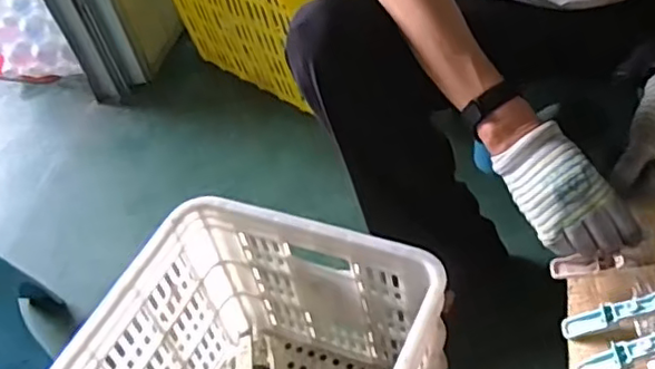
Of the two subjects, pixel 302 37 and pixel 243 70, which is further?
pixel 243 70

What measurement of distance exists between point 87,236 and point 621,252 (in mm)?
903

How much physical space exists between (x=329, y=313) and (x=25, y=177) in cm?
74.8

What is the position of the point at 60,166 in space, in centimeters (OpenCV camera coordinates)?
(-52.0, -3.7, 137.0)

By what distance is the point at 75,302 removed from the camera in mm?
1162

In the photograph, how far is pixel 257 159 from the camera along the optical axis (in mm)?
1361

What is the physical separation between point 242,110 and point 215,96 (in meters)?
0.09

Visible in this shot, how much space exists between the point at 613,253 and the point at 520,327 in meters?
0.34

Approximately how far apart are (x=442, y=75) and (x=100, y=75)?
1022 mm

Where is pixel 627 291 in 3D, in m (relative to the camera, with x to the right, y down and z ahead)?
(0.303, 0.108, 0.654)

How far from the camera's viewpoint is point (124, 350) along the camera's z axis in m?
0.81

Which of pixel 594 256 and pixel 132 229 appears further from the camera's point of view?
pixel 132 229

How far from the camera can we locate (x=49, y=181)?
1337 mm

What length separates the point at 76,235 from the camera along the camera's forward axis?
119.7 centimetres

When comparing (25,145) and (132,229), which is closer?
(132,229)

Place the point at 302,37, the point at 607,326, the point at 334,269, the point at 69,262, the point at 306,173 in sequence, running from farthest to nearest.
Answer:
the point at 306,173
the point at 69,262
the point at 334,269
the point at 302,37
the point at 607,326

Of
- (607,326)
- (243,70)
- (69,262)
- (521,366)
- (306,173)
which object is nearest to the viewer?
(607,326)

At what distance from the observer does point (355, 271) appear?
83.3cm

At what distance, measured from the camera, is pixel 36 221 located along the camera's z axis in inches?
47.16

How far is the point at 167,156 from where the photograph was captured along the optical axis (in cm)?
137.8

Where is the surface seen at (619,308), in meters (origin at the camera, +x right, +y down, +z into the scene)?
(0.281, 0.119, 0.624)

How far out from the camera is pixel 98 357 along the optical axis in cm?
77.2

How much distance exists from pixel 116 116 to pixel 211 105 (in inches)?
7.90
